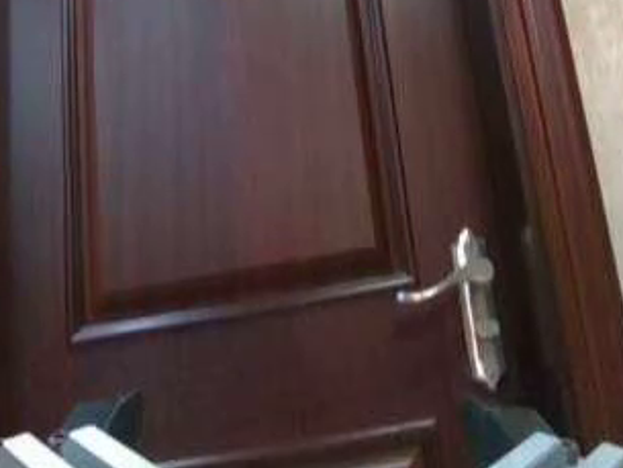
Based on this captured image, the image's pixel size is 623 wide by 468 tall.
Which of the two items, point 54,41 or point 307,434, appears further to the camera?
point 54,41

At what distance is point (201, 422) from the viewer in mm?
839

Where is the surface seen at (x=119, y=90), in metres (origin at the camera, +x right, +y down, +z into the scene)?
(-0.272, -0.152, 0.919)

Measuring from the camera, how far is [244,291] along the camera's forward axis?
2.842ft

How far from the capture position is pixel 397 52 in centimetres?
91.5

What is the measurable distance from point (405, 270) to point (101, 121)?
444 millimetres

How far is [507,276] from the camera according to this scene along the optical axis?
0.840 m

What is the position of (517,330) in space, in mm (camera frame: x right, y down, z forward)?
(248, 86, 828)

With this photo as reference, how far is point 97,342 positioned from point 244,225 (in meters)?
0.223

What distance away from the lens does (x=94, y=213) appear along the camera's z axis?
34.98 inches

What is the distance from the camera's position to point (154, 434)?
2.743 ft

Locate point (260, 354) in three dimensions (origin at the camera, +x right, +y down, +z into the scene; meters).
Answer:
(-0.066, 0.114, 0.852)

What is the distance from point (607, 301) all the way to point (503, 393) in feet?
0.502

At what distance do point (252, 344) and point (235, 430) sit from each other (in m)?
0.082

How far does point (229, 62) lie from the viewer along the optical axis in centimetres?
92.2

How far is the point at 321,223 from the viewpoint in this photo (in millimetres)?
878

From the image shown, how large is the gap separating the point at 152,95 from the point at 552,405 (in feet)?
1.934

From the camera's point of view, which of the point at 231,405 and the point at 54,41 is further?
the point at 54,41

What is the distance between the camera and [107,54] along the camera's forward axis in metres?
0.930

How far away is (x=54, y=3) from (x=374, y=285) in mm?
556
